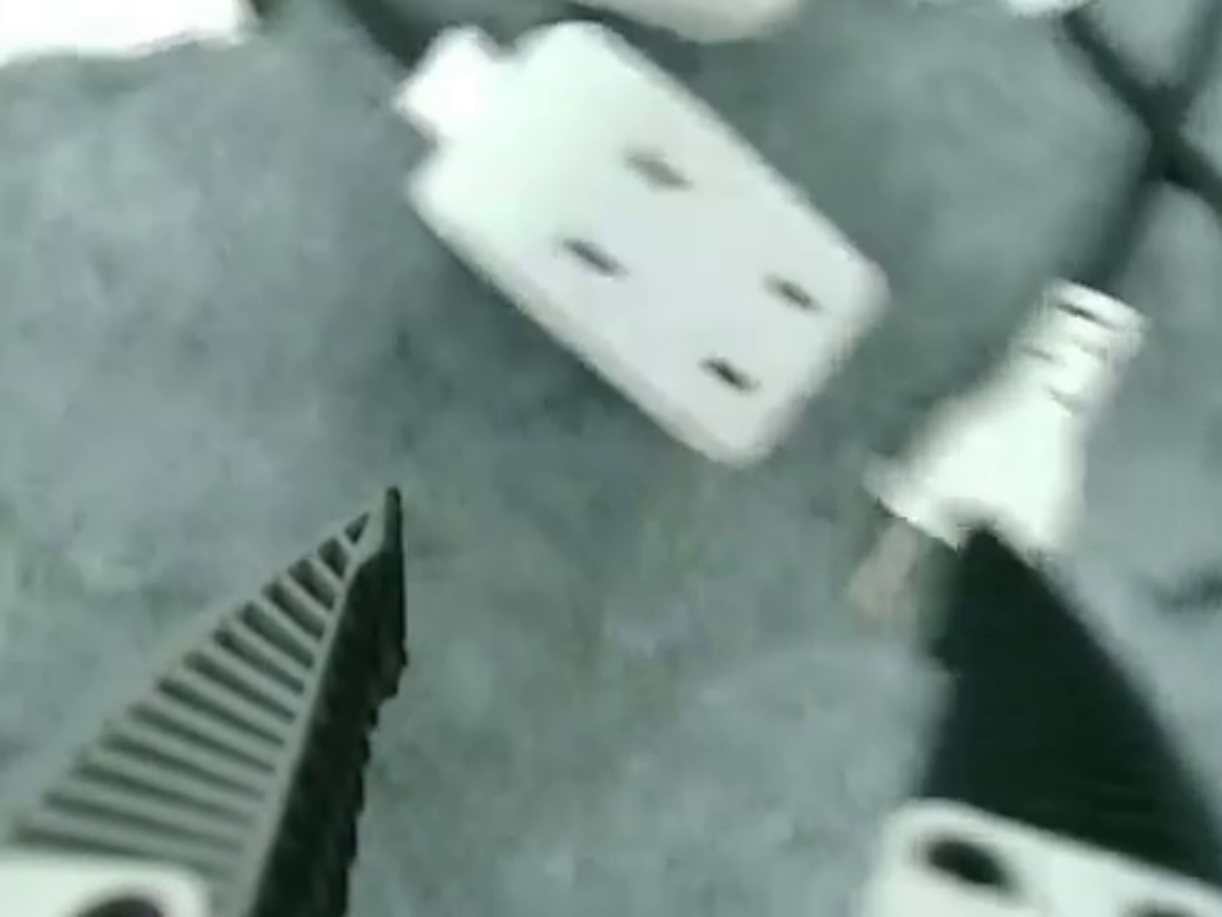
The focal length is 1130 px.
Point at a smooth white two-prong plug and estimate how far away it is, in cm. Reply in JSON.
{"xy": [998, 456], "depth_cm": 14.8}
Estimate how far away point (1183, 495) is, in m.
0.17
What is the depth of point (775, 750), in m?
0.16
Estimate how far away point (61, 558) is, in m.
0.13
